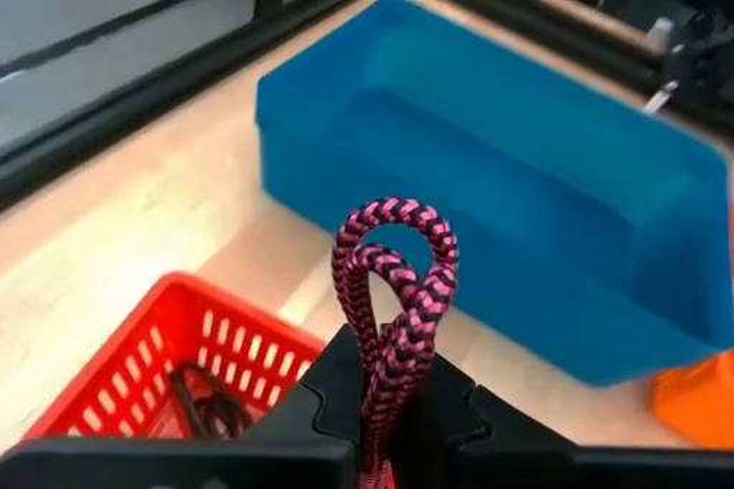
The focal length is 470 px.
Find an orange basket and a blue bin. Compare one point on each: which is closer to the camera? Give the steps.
Orange basket: at (711, 395), depth ≈ 21.3 cm
Blue bin: at (407, 110), depth ≈ 36.9 cm
Depths: 21.3 < 36.9
Closer: orange basket
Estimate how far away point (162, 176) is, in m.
0.274
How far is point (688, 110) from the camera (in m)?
0.450
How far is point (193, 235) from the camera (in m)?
0.254
